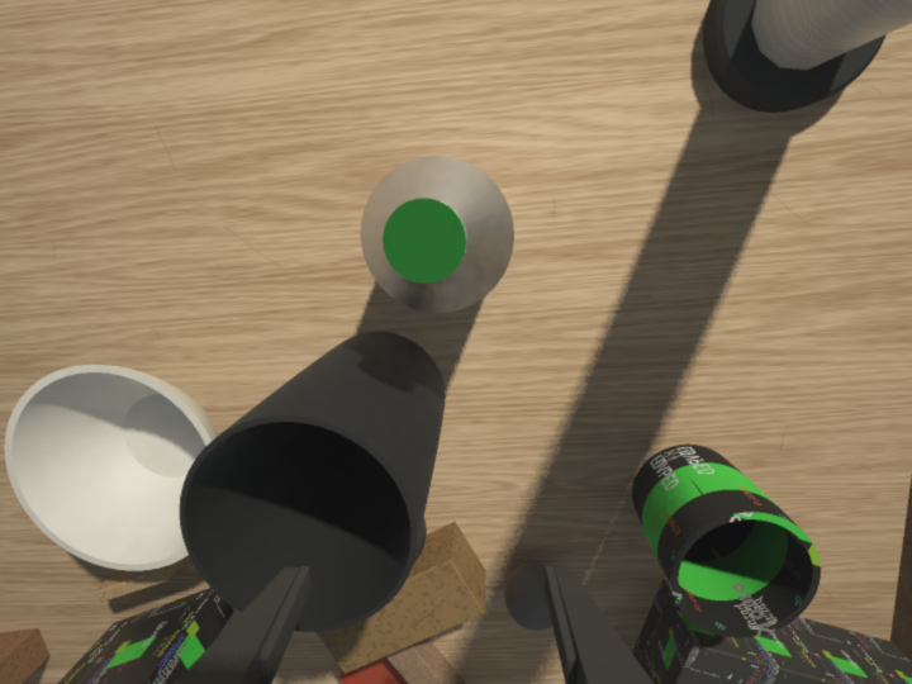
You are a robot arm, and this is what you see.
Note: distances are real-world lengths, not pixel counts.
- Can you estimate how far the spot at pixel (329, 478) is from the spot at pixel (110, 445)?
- ~17.5 centimeters.
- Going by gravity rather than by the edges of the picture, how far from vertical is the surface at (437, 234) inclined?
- ~90°.
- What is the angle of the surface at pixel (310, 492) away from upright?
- ~1°.
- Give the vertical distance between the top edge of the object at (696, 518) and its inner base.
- ~8.5 centimeters.
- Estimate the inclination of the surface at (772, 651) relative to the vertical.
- ~0°.
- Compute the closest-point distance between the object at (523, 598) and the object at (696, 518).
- ~6.6 centimeters.
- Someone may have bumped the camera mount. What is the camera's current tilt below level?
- ~76°.
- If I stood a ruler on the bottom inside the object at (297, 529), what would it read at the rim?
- ~15.6 centimeters.
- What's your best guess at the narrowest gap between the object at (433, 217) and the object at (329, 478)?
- ~4.0 centimeters.
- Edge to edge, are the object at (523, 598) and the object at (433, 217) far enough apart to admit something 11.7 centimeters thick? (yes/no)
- Yes.
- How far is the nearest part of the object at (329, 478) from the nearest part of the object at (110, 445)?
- ~4.4 centimeters.
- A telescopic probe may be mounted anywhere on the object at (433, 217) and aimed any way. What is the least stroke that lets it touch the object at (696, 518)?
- ~16.6 centimeters.
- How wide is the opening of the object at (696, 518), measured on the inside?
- ~6.8 centimeters.
